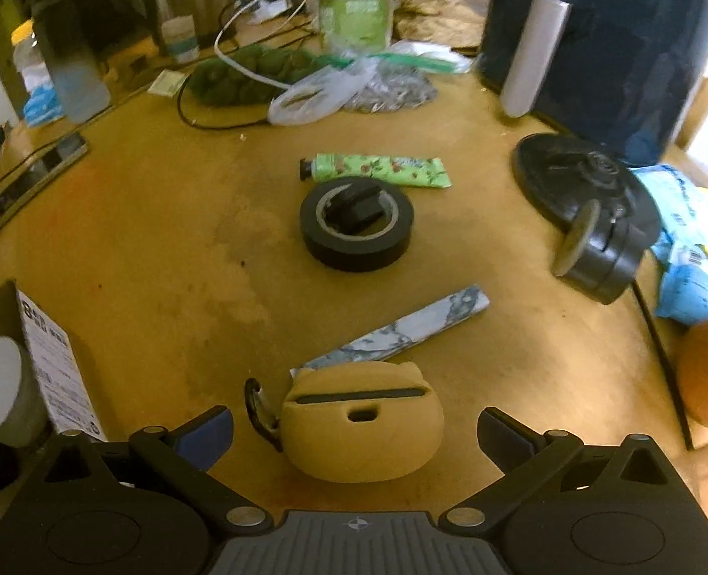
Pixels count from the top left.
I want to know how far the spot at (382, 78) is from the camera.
~34 cm
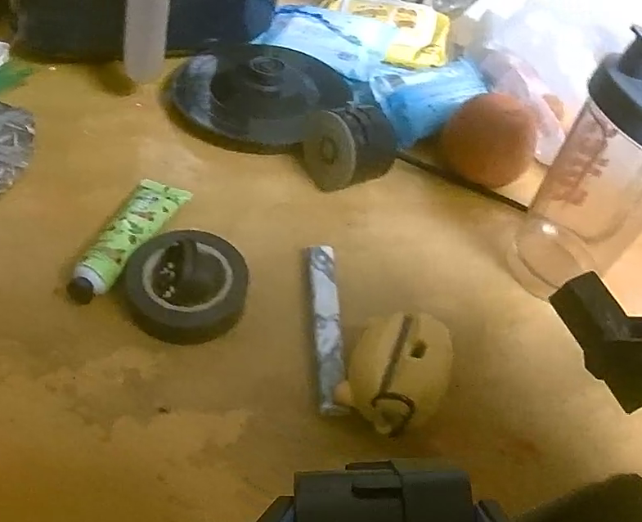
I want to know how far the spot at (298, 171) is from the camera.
~41 cm
